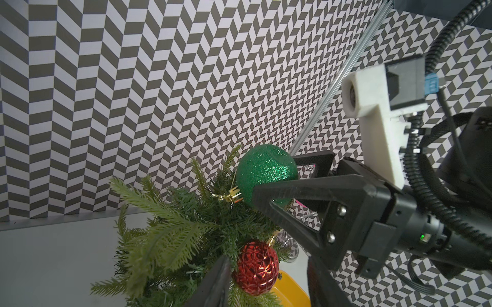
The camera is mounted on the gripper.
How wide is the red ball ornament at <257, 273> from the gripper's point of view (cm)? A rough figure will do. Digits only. 5
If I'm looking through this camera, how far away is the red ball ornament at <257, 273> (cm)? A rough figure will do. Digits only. 18
